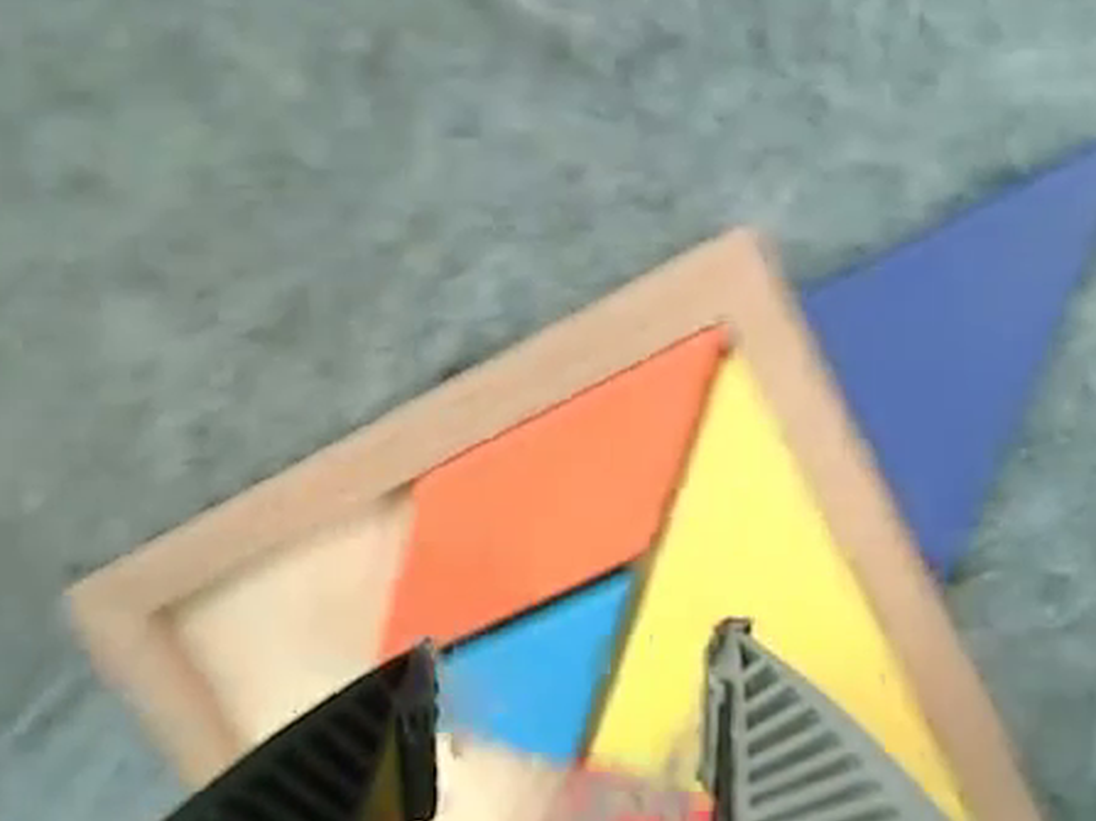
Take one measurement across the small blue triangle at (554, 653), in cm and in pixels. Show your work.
Physical span: about 2.0 cm
Opposite edges: (482, 633), (607, 669)
Span in pixels = sqrt((607 - 482)^2 + (669 - 633)^2) = 130 px
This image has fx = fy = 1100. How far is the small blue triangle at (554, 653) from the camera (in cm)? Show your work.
Distance = focal length * physical span / span in pixels = 1100 * 2.0 / 130 = 16.9 cm
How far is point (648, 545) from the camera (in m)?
0.163
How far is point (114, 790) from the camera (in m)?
0.196
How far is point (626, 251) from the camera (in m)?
0.159
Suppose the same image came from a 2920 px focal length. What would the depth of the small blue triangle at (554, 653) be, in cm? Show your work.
Distance = focal length * physical span / span in pixels = 2920 * 2.0 / 130 = 44.9 cm
